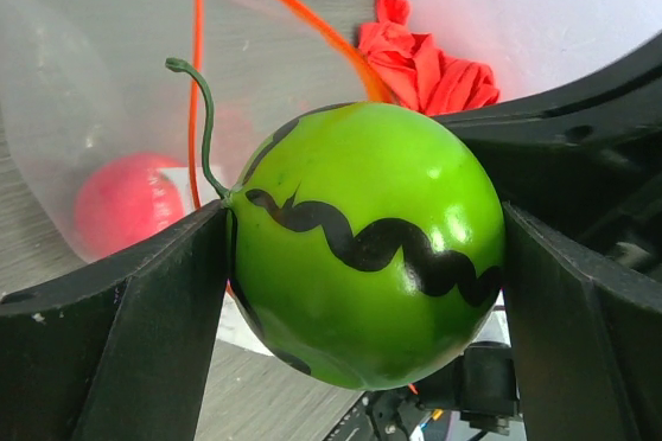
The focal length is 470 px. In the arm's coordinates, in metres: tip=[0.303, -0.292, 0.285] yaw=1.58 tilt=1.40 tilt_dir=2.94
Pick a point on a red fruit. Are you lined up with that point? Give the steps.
Red fruit: pixel (126, 202)
Going straight down, the gripper lands at: (361, 212)
Offset right in the image ≈ 0.009 m (as if seen from straight overhead; perspective puts the point's pixel left of the landing spot)
Offset up in the image ≈ 0.049 m
Image right, in the arm's axes = (cos(yaw), sin(yaw)) = (cos(1.58), sin(1.58)) = (-0.009, 1.000)
Image up, in the arm's axes = (-sin(yaw), cos(yaw)) = (-1.000, -0.009)
Move = offset right × image right + offset up × image up = 0.009 × (-0.009, 1.000) + 0.049 × (-1.000, -0.009) = (-0.049, 0.009) m
Goal = tip + move = (0.303, -0.292) + (-0.049, 0.009) = (0.254, -0.283) m
Length of the move = √((-0.049)² + 0.009²) = 0.050 m
Lined up (within 0.02 m)? 0.050 ≥ 0.02, so no
